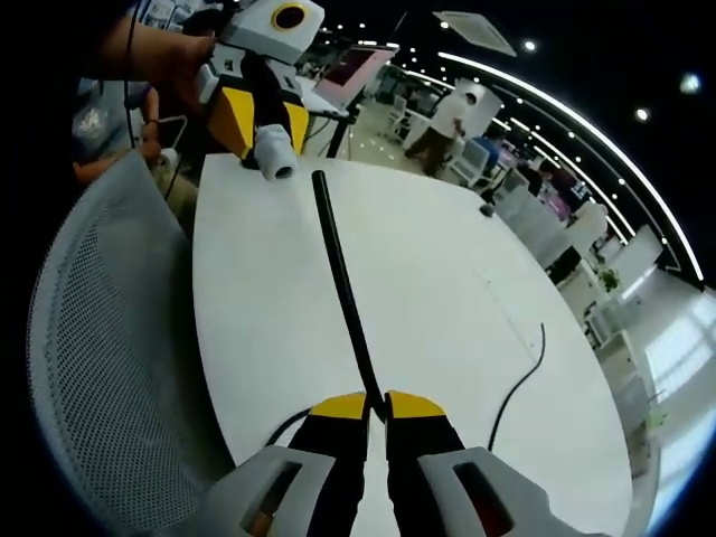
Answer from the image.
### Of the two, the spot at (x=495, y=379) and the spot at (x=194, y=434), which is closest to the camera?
The spot at (x=194, y=434)

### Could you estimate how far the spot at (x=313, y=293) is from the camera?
320 mm

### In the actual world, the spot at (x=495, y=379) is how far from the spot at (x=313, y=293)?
338 mm

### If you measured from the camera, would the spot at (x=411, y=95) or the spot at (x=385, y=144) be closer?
The spot at (x=385, y=144)

